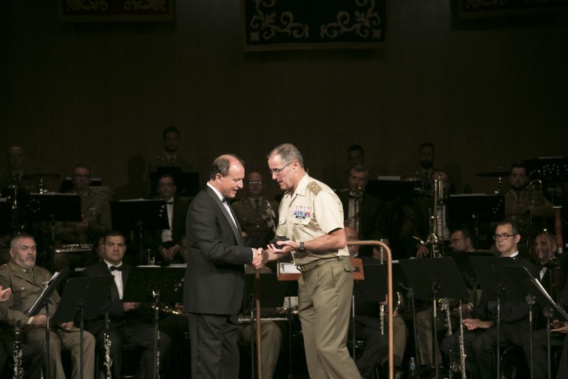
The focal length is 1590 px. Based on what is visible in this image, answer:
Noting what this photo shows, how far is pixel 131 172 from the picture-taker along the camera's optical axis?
2556cm

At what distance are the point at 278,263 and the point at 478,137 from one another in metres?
13.4

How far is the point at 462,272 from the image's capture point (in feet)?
48.6

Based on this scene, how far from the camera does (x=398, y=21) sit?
25391 millimetres

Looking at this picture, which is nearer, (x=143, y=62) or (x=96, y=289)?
(x=96, y=289)

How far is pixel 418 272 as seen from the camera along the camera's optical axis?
13383 millimetres

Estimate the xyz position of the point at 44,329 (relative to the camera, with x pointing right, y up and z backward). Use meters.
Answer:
(-2.18, -1.27, -14.40)

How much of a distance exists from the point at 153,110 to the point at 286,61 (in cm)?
229

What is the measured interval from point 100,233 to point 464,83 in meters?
7.74

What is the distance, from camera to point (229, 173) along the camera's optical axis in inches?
457

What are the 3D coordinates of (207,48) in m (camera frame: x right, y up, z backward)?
(-1.23, 2.27, -25.59)

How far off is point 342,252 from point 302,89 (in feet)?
46.6

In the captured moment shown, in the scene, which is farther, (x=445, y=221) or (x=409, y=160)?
(x=409, y=160)

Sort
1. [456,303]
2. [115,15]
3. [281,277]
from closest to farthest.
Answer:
[281,277], [456,303], [115,15]

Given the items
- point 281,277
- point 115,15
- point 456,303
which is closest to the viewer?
point 281,277

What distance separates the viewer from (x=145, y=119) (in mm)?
25625

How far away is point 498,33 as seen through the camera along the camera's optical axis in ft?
82.6

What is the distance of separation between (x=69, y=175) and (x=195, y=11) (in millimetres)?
3334

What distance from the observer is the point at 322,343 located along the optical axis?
1124 centimetres

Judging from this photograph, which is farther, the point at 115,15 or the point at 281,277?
the point at 115,15

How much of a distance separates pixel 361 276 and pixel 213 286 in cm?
247

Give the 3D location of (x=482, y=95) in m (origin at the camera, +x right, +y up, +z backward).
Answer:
(3.17, 1.50, -25.33)

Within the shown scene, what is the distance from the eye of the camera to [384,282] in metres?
14.2
